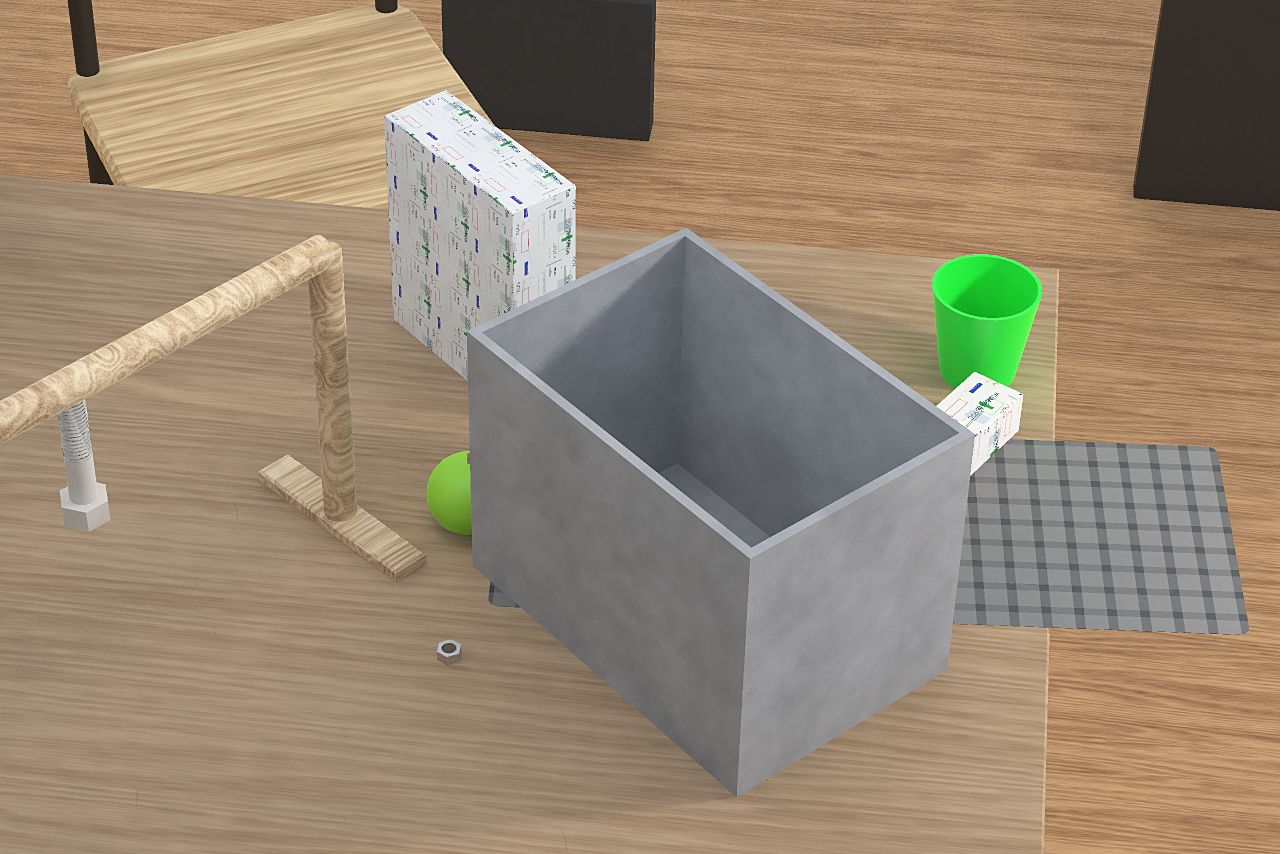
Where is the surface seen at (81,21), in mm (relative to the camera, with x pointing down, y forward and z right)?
(-478, 3434, -659)

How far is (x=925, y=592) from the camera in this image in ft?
6.607

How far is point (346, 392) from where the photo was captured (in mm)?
2112

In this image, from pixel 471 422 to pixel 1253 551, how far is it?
5.650ft

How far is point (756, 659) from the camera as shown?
191.6cm

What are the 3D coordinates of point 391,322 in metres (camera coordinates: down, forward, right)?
(-0.086, 2.392, -0.204)

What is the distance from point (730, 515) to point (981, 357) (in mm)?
253

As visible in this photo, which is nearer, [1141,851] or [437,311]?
[437,311]

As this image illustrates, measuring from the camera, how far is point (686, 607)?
1.939 meters

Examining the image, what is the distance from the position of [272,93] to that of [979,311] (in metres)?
1.347

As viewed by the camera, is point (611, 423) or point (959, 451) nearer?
point (959, 451)

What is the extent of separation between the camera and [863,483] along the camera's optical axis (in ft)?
6.774

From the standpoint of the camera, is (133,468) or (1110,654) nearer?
(133,468)

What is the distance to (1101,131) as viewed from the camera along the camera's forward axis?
4.258 metres

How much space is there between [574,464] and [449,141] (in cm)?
37.1

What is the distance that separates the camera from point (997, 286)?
2345mm

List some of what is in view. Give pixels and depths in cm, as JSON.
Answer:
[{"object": "bolt", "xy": [80, 473], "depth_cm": 196.7}, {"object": "box", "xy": [469, 223], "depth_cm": 222.8}]

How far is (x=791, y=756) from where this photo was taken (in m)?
2.010
